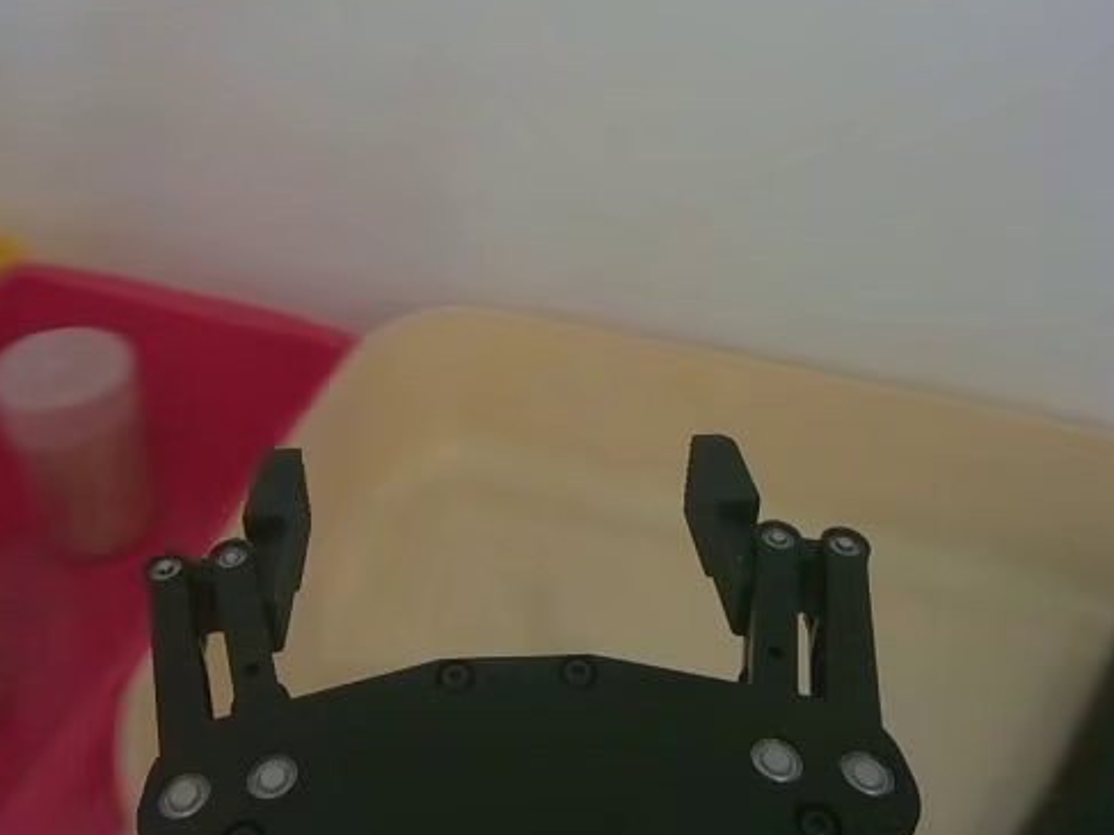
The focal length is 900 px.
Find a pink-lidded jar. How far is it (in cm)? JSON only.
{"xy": [62, 392], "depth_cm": 32.0}
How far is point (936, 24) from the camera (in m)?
0.288
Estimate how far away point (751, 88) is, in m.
0.319
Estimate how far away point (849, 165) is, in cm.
32.2
